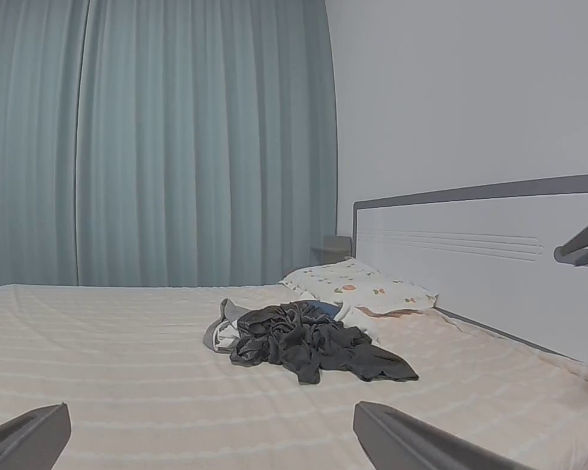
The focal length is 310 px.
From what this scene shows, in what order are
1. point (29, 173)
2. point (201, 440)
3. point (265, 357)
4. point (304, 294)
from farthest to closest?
point (29, 173) > point (304, 294) > point (265, 357) > point (201, 440)

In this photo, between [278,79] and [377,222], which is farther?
[278,79]

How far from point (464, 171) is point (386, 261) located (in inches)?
22.99

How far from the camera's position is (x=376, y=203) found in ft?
5.284

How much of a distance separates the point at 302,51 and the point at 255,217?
1213 millimetres

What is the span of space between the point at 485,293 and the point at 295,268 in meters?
1.315

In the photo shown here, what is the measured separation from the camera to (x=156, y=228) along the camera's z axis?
179.8 centimetres

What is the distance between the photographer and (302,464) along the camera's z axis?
1.230ft

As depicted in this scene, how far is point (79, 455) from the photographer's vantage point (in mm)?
303

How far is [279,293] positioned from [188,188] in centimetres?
90.2

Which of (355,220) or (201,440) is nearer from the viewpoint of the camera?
(201,440)

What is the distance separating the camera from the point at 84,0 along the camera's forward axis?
5.210ft

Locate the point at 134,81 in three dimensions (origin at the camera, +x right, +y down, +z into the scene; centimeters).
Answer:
(-96.7, -102.2, 172.7)

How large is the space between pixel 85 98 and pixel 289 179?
4.738 feet

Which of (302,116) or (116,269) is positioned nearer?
(116,269)

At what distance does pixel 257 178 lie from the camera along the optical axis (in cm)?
198.4

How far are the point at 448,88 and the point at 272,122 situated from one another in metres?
1.169

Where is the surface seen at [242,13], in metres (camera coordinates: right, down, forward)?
(-0.278, -1.552, 1.928)

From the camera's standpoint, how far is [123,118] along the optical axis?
5.630 ft

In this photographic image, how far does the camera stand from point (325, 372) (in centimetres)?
68.5

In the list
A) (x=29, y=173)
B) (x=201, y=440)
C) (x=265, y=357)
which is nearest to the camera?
(x=201, y=440)

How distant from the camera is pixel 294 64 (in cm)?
204.4

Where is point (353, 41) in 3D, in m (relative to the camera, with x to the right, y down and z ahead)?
(0.410, -1.163, 1.783)
